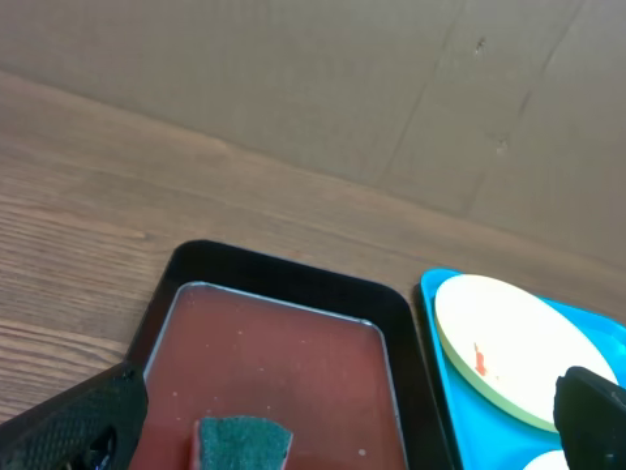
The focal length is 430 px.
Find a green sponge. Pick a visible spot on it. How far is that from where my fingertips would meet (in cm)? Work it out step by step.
Where the fingertips would meet: at (348, 385), depth ≈ 9.5 cm
Green sponge: at (244, 441), depth ≈ 20.9 cm
Ahead = object depth - fingertip depth = 20.9 - 9.5 = 11.4 cm
Right of the fingertips ≈ -5.3 cm
Down from the fingertips ≈ 6.9 cm
Total distance = √(ahead² + right² + down²) = √(11.4² + (-5.3)² + 6.9²) = 14.3 cm
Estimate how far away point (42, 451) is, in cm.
6.4
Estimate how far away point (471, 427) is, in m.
0.31
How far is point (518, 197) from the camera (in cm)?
66.6
